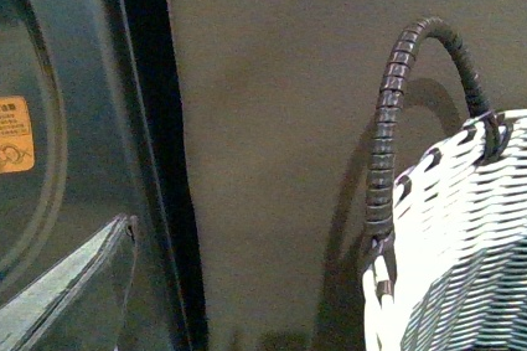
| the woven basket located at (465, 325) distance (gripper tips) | 372 mm. |
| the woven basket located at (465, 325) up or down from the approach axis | Down. |
